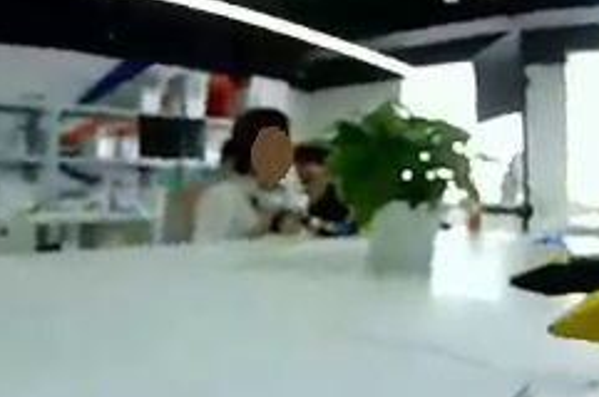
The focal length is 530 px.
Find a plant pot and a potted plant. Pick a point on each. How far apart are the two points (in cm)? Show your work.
Plant pot: pixel (403, 234), depth: about 95.3 cm
Potted plant: pixel (396, 162), depth: about 93.4 cm
Gap across the image: about 13.3 cm
Depth gap = 95.3 - 93.4 = 1.9 cm
Distance = sqrt(gap across the image^2 + depth gap^2) = sqrt(13.3^2 + 1.9^2) = 13.4 cm
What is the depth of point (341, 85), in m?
6.398
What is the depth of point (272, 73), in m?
6.488
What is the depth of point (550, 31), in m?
4.966
